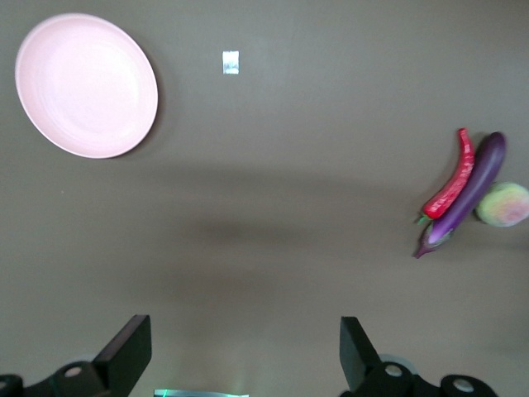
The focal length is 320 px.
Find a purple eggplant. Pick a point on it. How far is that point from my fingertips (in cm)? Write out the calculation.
Where the fingertips would meet: pixel (247, 323), depth ≈ 16.4 cm
Purple eggplant: pixel (491, 153), depth ≈ 51.6 cm
Ahead = object depth − fingertip depth = 51.6 − 16.4 = 35.2 cm
Right of the fingertips ≈ 37.5 cm
Down from the fingertips ≈ -14.1 cm
Straight-line distance = √(ahead² + right² + down²) = √(35.2² + 37.5² + (-14.1)²) = 53.3 cm
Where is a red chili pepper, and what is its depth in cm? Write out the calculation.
Location: (434, 208)
Edges: (434, 218), (470, 139)
Size in pixels = √((470 − 434)² + (218 − 139)²) = 87 px
Physical size ≈ 14.3 cm
Depth = focal length × physical size ÷ size in pixels = 320 × 14.3 ÷ 87 = 52.6 cm
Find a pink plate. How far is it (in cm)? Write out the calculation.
Location: (87, 88)
Edges: (40, 131), (132, 39)
Size in pixels = √((132 − 40)² + (131 − 39)²) = 130 px
Physical size ≈ 19.9 cm
Depth = focal length × physical size ÷ size in pixels = 320 × 19.9 ÷ 130 = 49.0 cm
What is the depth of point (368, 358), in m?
0.115
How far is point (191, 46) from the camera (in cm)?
48.0
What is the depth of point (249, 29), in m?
0.477
